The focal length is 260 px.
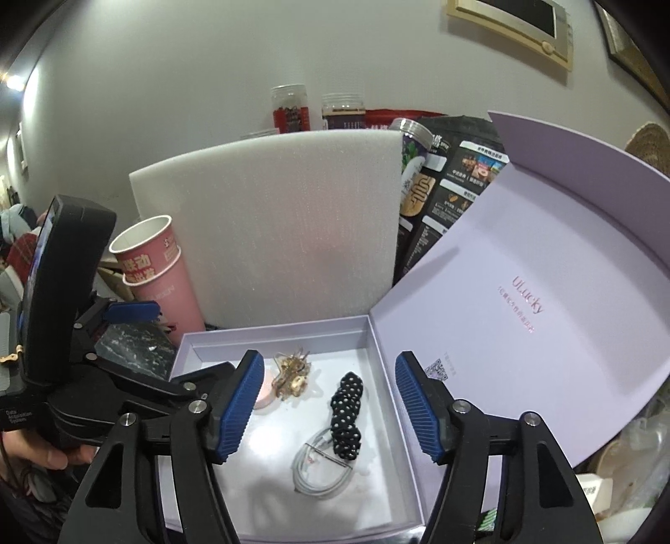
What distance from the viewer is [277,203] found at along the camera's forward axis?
223mm

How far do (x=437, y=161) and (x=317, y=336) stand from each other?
0.838ft

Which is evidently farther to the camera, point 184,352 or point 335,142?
point 184,352

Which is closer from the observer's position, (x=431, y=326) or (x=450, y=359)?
(x=450, y=359)

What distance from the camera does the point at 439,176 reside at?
10.38 inches

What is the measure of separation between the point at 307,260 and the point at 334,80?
312 millimetres

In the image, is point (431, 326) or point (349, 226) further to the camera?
point (349, 226)

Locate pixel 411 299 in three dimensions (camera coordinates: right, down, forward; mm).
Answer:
(76, 13, 234)

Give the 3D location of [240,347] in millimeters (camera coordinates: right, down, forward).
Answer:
(-107, 75, 292)

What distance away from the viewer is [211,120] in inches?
15.75

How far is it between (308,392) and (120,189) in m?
0.812

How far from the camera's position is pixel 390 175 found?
0.620ft

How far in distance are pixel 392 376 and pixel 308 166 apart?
19.2 cm

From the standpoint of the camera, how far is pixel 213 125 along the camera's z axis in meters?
0.405

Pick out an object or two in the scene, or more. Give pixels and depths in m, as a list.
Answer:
- open lid (545, 334): 0.114 m
- polka-dot scrunchie (348, 414): 0.214 m

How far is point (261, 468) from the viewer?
0.199 metres

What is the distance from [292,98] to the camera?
1.057ft

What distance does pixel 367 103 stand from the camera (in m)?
0.333
